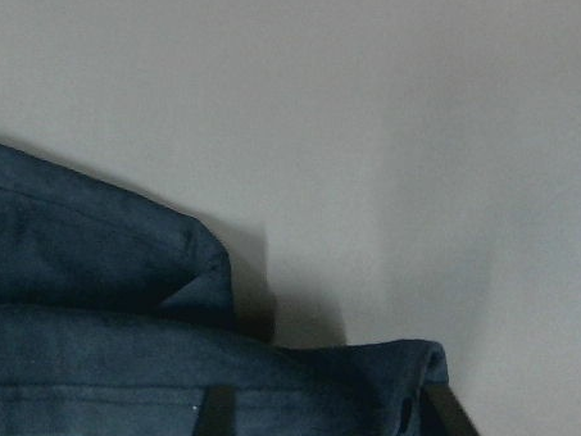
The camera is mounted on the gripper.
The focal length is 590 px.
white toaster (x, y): Not found
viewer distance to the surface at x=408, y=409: 16.2 cm
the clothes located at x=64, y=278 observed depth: 23.7 cm
